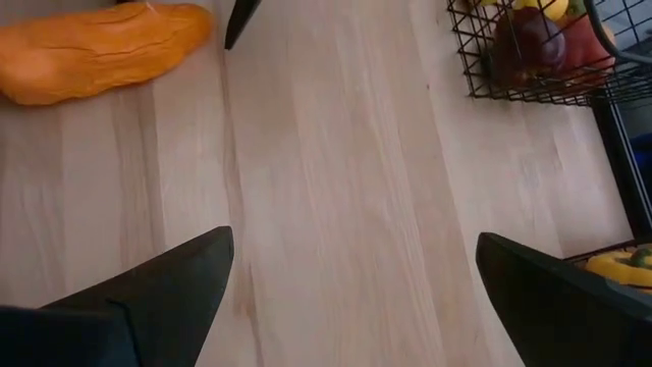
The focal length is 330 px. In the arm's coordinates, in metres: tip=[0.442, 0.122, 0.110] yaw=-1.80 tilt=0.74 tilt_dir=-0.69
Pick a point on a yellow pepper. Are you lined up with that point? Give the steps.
Yellow pepper: pixel (623, 266)
Spot straight below the gripper: (276, 261)
Error right in the image: about 0.329 m
Error up in the image: about 0.003 m
Image right, in the arm's axes = (cos(yaw), sin(yaw)) = (cos(-1.80), sin(-1.80)) = (-0.227, -0.974)
Image up, in the arm's axes = (-sin(yaw), cos(yaw)) = (0.974, -0.227)
Move = error right * image right + error up * image up = 0.329 * (-0.227, -0.974) + 0.003 * (0.974, -0.227) = (-0.072, -0.321) m
Target = tip + move = (0.442, 0.122) + (-0.072, -0.321) = (0.370, -0.199) m
Distance to move = sqrt((-0.072)^2 + (-0.321)^2) = 0.329 m
Lined up (within 0.02 m)? 0.329 >= 0.02, so no
